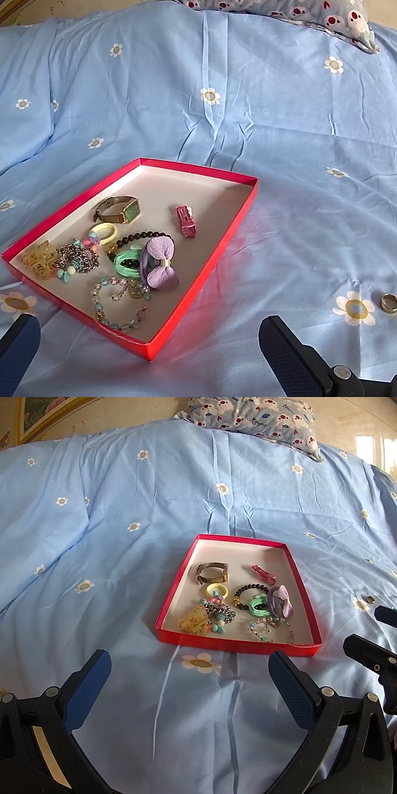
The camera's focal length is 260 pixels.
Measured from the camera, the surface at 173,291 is 22.7cm away.
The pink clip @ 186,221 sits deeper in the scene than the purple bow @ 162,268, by 8.2cm.
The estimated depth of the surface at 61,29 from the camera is 78.8cm.
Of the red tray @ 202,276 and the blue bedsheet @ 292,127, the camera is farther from the blue bedsheet.
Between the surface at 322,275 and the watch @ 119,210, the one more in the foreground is the surface at 322,275.
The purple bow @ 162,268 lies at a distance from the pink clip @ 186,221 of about 9.0cm.
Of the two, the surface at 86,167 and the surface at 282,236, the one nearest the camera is the surface at 282,236.
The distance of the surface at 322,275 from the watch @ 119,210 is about 26.8cm.
